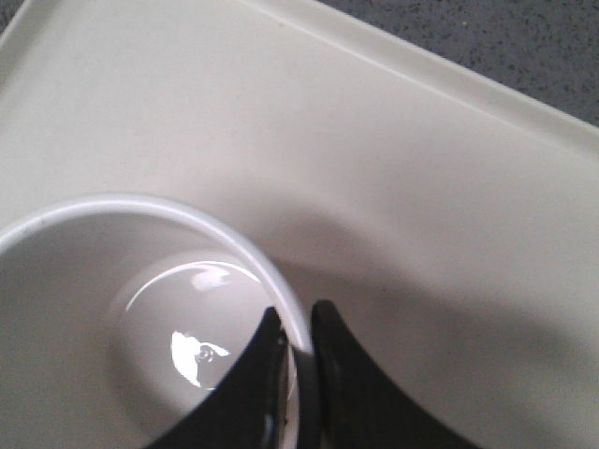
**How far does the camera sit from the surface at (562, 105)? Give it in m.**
0.203 metres.

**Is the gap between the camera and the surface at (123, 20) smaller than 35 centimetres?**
Yes.

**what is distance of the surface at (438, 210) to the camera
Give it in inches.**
7.7 inches.

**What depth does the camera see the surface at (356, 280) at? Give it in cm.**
19.0 centimetres.

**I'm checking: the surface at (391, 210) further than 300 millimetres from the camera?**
No.

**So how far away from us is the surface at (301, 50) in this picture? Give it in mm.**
212 millimetres.

